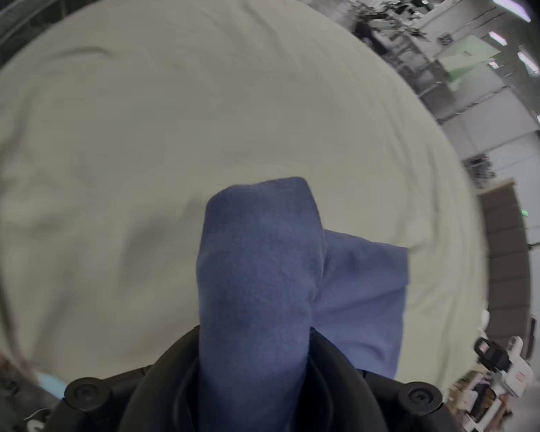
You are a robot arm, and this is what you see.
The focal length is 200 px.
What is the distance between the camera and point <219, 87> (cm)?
17.8cm
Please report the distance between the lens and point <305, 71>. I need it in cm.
26.0cm
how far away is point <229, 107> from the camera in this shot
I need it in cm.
17.4cm
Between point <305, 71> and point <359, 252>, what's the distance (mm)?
275mm
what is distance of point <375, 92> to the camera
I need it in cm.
36.8cm
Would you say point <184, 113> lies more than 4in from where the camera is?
yes
